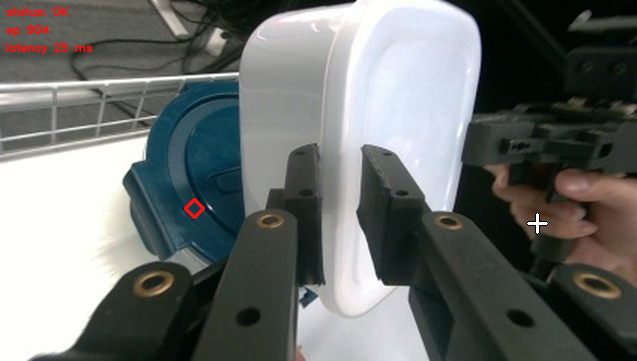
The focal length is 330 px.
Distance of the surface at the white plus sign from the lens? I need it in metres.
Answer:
Estimated at 0.230 m.
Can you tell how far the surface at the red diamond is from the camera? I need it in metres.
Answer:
Its depth is about 0.166 m.
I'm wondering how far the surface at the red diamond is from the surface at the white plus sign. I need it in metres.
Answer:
It's about 0.228 m.
